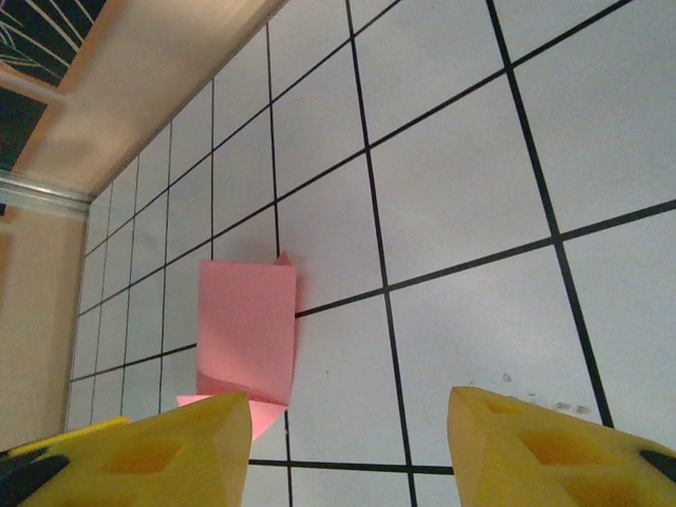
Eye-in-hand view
(1) Less than 0.4 m between the lens and the spot at (x=551, y=90)? (yes/no)
Solution: yes
(2) Pick the nearer of the spot at (x=383, y=316) and the spot at (x=625, y=306). Tell me briefly.
Solution: The spot at (x=625, y=306), it seems.
(3) What's the z-distance of the spot at (x=162, y=136) from the camera? Tell me briefly.
Solution: Maybe 0.549 m.
(4) What is the distance between the camera and the spot at (x=244, y=273)? Answer in a sentence.
Solution: Its depth is about 0.319 m.
